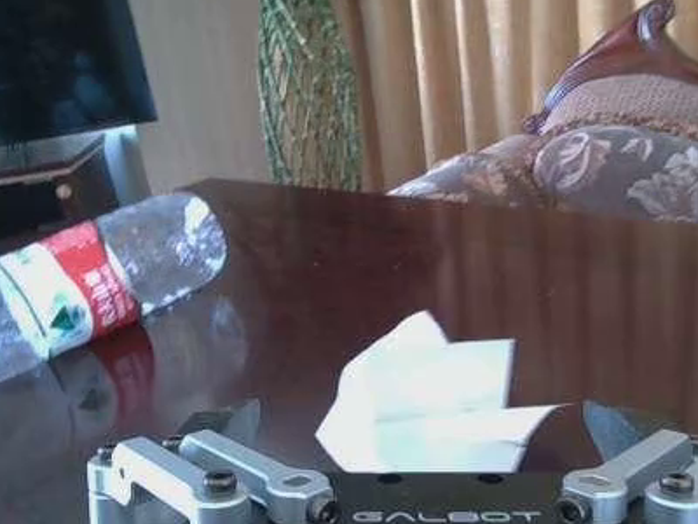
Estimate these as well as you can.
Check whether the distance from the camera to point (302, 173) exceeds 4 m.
No
